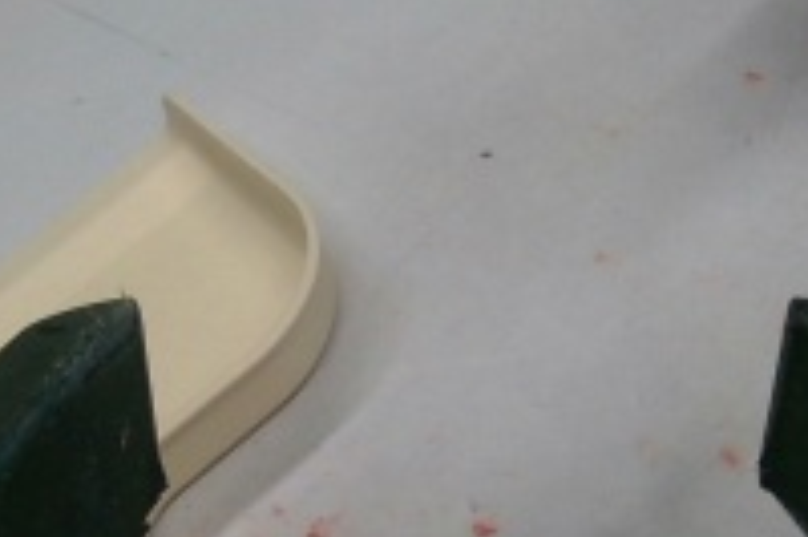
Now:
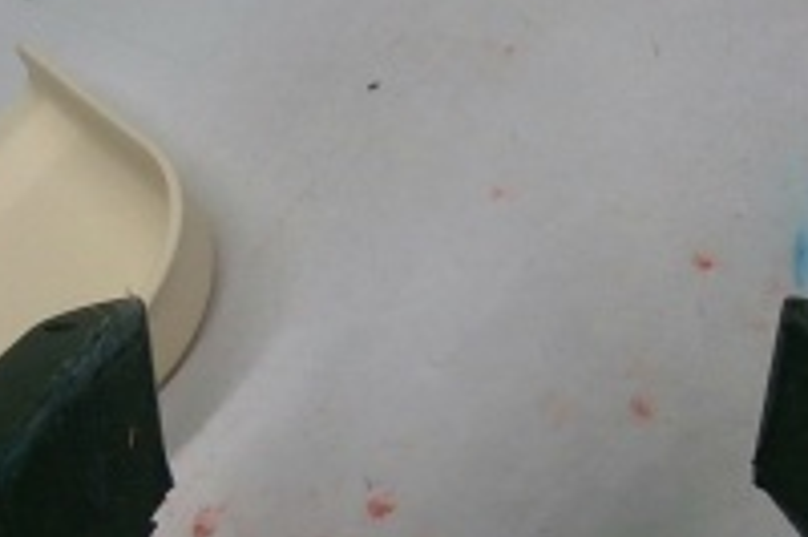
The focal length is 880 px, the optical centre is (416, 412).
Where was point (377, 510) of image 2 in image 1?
[482, 531]
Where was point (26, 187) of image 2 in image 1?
[159, 221]
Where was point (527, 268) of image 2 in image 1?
[626, 325]
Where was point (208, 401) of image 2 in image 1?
[325, 424]
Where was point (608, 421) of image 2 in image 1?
[698, 466]
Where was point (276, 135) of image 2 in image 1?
[395, 191]
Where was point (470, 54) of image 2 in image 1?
[577, 133]
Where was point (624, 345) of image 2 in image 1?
[715, 399]
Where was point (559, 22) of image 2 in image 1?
[660, 110]
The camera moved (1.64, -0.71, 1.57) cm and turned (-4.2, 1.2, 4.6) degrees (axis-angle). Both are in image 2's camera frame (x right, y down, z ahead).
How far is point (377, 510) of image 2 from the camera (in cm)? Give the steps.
In image 1: (482, 531)
Lens distortion: small
Corrected for the turn = (482, 531) rotated by (4.2, -1.2, -4.6) degrees = (470, 461)
Disparity in x = 470 - 377 = 93 px
Pixels from centre = 470 - 416 = 54 px
Depth = (focal length × move right - pixels from centre × move ahead) / disparity = (880 × 1.64 - 54 × 1.57) / 93 = (1443.2 - 84.78) / 93 = 1358.42 / 93 = 14.6 cm
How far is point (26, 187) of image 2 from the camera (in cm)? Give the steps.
In image 1: (159, 221)
Lens distortion: small
Corrected for the turn = (159, 221) rotated by (4.2, -1.2, -4.6) degrees = (116, 174)
Disparity in x = 116 - 26 = 90 px
Pixels from centre = 116 - 416 = -300 px
Depth = (focal length × move right - pixels from centre × move ahead) / disparity = (880 × 1.64 - (-300) × 1.57) / 90 = (1443.2 - (-471)) / 90 = 1914.2 / 90 = 21.3 cm
